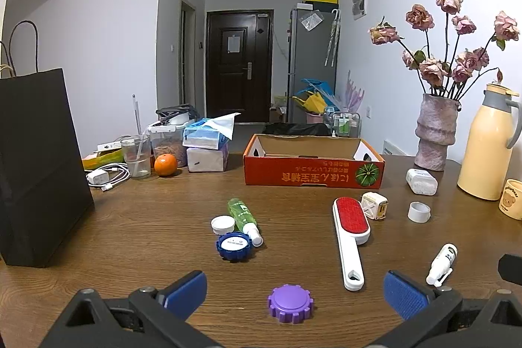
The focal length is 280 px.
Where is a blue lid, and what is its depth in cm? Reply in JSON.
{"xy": [234, 245], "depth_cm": 39.8}
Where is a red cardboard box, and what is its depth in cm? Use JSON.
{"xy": [273, 160], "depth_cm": 60.3}
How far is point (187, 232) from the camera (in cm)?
45.3
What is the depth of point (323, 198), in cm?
59.0
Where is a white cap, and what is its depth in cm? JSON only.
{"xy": [251, 230], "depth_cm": 42.6}
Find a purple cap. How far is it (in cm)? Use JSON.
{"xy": [290, 302], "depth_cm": 30.6}
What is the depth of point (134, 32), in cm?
207.7
